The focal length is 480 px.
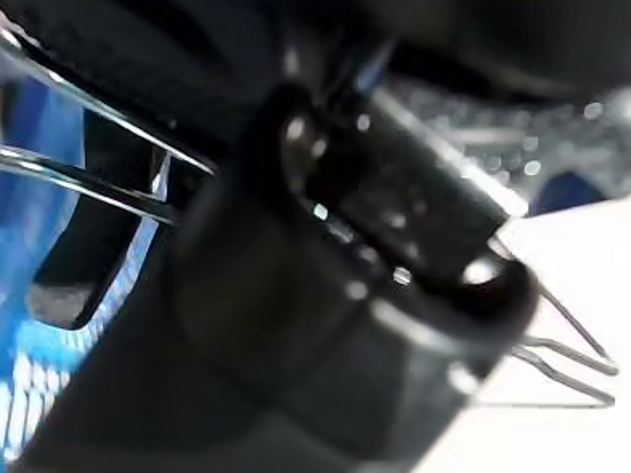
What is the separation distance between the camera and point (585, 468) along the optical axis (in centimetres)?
96.3

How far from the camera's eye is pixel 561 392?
0.875 meters

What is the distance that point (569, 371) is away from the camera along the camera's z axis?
869mm

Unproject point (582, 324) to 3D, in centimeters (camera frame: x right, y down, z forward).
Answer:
(46.9, 15.6, 84.9)

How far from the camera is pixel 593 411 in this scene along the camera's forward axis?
3.036ft

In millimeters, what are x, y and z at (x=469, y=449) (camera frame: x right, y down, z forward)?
(275, 380, 821)

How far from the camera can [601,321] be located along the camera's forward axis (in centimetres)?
87.0

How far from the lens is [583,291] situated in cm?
83.4

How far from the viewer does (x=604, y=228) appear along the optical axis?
81.8cm

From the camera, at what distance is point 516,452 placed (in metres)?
0.871

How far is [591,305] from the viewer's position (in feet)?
2.795
